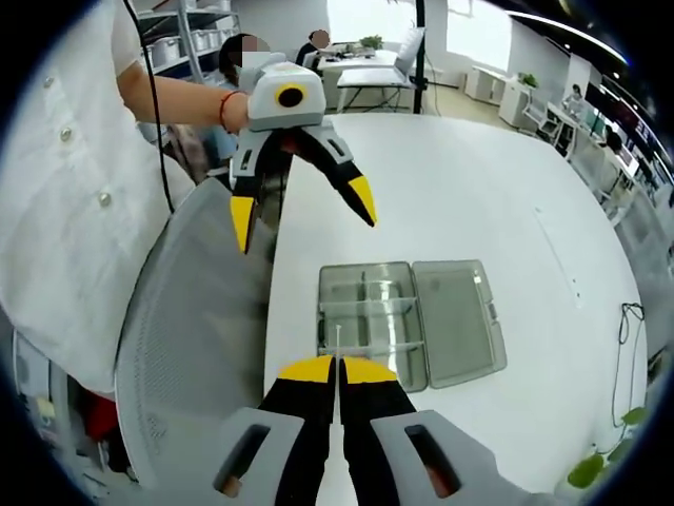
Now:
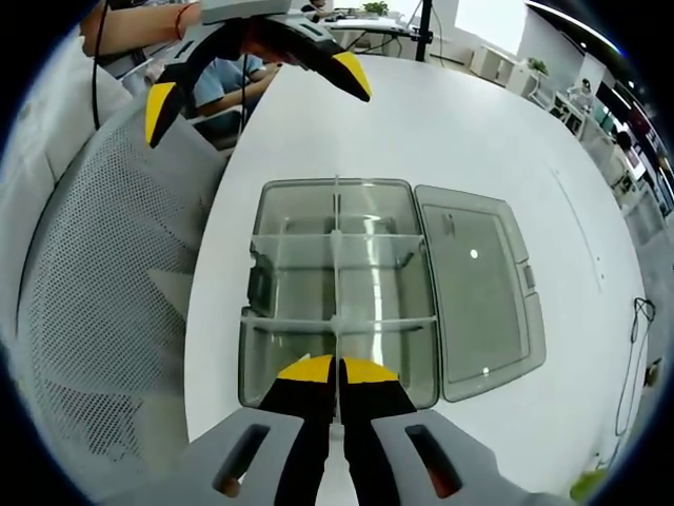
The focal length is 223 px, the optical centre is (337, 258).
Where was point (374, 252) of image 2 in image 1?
[388, 306]
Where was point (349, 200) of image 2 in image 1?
[371, 272]
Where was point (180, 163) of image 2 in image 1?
hidden
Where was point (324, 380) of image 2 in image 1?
on the gripper
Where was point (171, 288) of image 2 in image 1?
[244, 332]
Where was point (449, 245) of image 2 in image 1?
[435, 297]
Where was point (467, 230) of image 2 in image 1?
[448, 285]
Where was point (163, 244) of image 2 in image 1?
[236, 300]
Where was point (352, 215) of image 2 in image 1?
[374, 281]
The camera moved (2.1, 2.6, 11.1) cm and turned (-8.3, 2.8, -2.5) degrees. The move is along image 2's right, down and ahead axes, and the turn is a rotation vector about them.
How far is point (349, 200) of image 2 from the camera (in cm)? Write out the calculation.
Match in image 1: (371, 272)
Lens distortion: small
Corrected for the turn = (371, 272) rotated by (8.3, -2.8, 2.5) degrees = (360, 241)
Parallax in y = 241 − 200 = 41 px
Pixels from centre = 241 − 258 = -17 px
Depth = (focal length × move down − pixels from centre × move ahead) / parallax = (223 × 2.6 − (-17) × 11.1) / 41 = (579.8 − (-188.7)) / 41 = 768.5 / 41 = 18.7 cm
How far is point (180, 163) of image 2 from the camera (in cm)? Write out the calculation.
Match in image 1: hidden, so can't triangulate
Depth by eye ≈ 19.0 cm
